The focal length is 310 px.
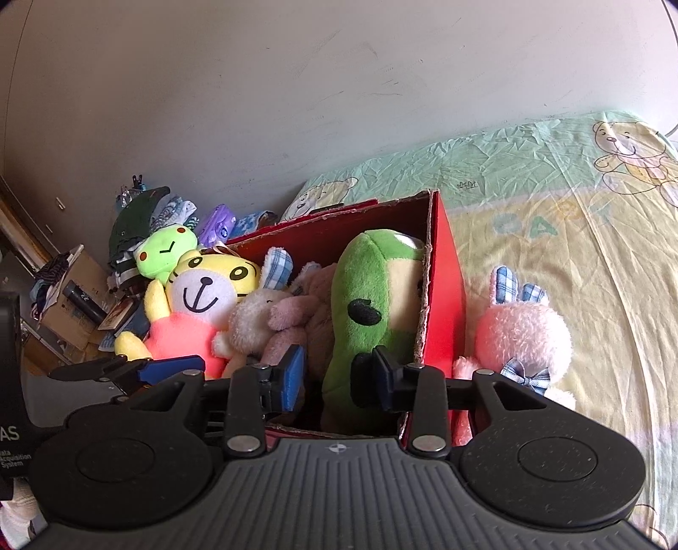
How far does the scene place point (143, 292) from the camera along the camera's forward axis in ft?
2.369

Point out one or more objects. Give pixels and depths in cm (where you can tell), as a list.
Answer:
- green frog plush [163, 250]: 54.7 cm
- pink rabbit plush [521, 339]: 18.0 cm
- red cardboard box [445, 279]
- yellow tiger plush [204, 301]: 28.2 cm

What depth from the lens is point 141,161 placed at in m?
0.840

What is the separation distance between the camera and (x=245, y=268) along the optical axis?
0.316m

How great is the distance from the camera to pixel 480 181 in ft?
1.404

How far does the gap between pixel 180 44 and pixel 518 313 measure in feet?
2.687

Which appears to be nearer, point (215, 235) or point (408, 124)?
point (408, 124)

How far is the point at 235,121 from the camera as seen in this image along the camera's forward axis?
66.9 cm

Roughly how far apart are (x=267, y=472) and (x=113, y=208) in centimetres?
144.4

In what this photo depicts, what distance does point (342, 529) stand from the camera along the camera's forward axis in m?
0.037

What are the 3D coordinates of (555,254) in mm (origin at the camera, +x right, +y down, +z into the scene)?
(231, -23, 281)

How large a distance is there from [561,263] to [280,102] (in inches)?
24.08

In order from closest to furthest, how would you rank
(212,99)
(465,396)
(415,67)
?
(465,396) → (415,67) → (212,99)

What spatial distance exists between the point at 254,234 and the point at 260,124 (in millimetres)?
462

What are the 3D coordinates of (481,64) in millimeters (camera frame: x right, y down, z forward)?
(255, -380, 436)

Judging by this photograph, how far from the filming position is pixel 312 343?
0.220 m

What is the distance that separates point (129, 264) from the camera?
2.339ft

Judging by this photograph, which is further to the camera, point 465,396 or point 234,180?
point 234,180
